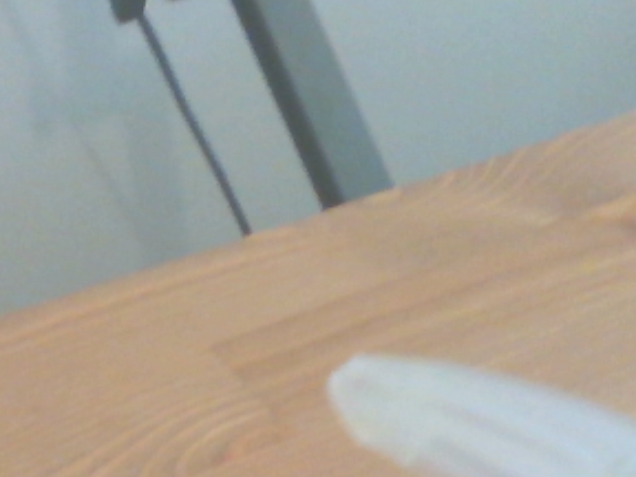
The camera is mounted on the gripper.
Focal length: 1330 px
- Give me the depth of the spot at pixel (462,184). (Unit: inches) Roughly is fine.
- That's 19 inches.
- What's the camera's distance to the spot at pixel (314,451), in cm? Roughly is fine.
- Depth: 37 centimeters.
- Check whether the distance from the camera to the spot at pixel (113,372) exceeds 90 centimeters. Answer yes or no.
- No
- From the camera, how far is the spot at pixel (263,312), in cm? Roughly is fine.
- It's 42 centimeters away.
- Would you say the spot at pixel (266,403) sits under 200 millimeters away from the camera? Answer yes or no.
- No
